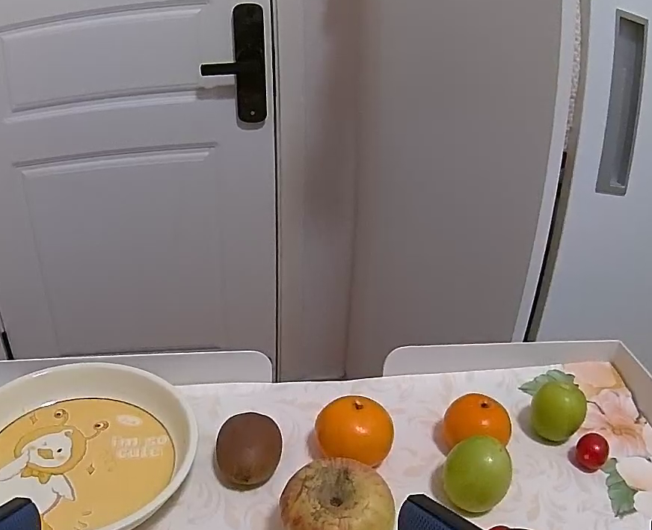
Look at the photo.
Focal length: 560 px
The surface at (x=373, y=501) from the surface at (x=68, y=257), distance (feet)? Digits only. 4.0
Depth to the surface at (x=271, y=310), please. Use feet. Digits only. 4.9
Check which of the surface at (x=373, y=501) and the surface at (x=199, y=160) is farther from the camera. surface at (x=199, y=160)
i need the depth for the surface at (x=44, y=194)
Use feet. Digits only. 4.1
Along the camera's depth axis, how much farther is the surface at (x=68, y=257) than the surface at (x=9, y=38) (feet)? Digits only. 0.8
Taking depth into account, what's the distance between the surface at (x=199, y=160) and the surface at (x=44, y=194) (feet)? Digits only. 1.3
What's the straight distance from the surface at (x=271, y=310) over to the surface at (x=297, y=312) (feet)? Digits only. 0.2
